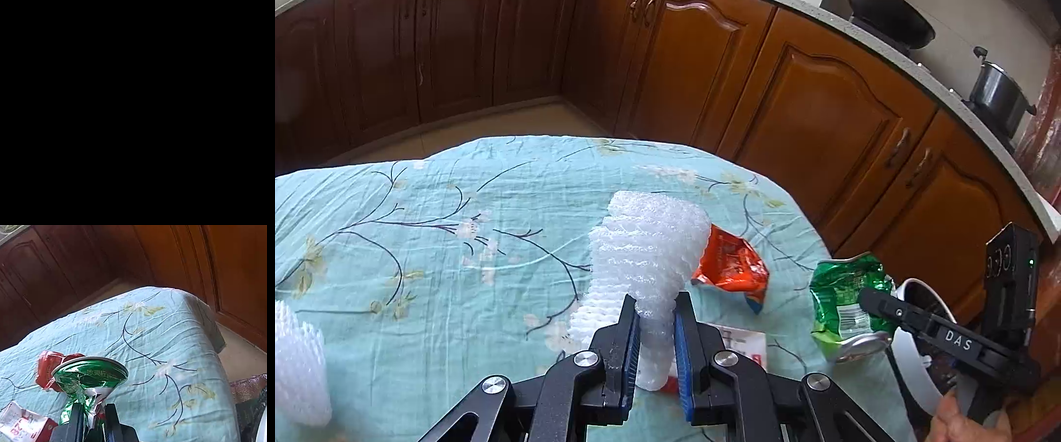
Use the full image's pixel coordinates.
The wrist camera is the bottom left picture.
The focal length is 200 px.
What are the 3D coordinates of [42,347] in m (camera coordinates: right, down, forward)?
(-0.165, 0.025, 0.342)

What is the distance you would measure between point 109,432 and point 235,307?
72.5cm

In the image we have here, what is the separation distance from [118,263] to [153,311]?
113.8 centimetres

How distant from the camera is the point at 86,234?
1269 millimetres

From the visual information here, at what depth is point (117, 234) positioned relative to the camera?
107.8 cm

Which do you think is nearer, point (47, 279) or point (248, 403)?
point (248, 403)

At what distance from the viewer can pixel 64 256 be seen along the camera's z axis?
49.80 inches

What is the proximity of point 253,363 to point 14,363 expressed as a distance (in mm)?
761

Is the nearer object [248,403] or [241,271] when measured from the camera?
[248,403]

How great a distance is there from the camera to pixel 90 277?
142.0 cm

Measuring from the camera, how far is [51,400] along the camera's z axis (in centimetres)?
23.6

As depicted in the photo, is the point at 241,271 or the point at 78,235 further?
the point at 78,235

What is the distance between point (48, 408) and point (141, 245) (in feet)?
3.072

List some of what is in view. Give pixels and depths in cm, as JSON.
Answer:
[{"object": "crushed green can", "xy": [90, 374], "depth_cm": 11.7}]

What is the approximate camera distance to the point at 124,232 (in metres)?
1.001

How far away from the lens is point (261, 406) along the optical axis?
147 millimetres

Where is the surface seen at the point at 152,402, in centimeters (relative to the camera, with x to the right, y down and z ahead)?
(2.0, 6.6, 19.0)

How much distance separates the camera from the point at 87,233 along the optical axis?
50.00 inches
